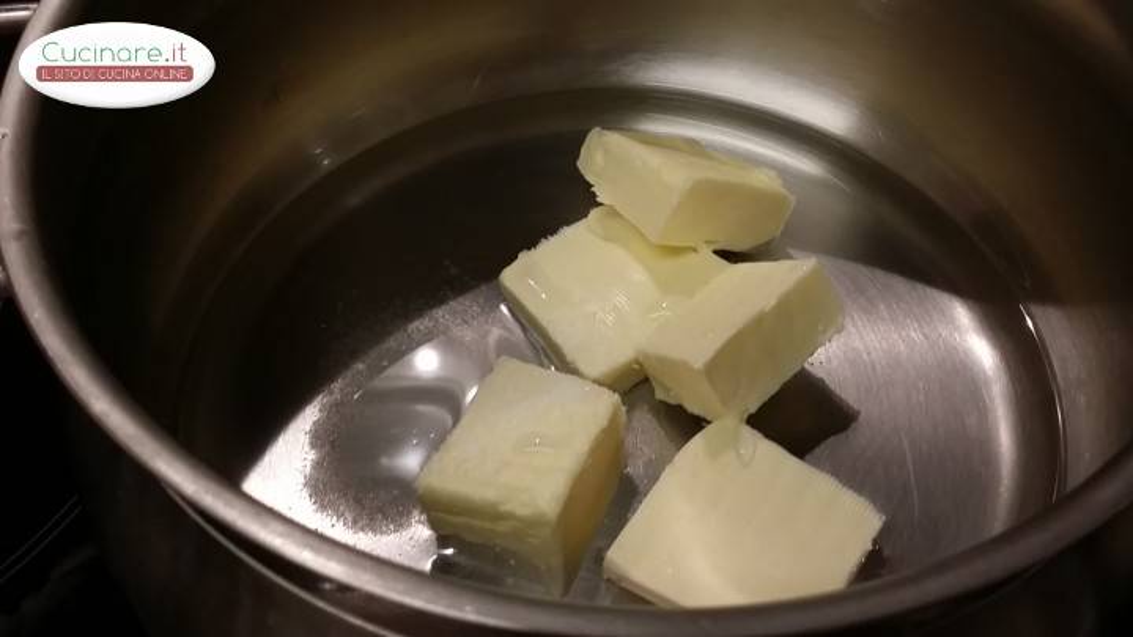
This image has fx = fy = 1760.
The butter cube @ <741, 527> appears at a camera distance of 304 millimeters.
From the lens, point <562, 62> is about 411 millimeters away.
The distance from the camera to point <902, 159> is 400 millimeters.
In the real scene, the butter cube @ <741, 527> and point <285, 198> are separated by 141 millimeters, point to point.
Point <902, 159> lies at a distance from point <690, 186> of about 79 millimeters.
From the viewpoint of this photo, point <285, 198> is 389 millimeters away.
From the look of it, point <690, 186> is 342 millimeters from the camera.
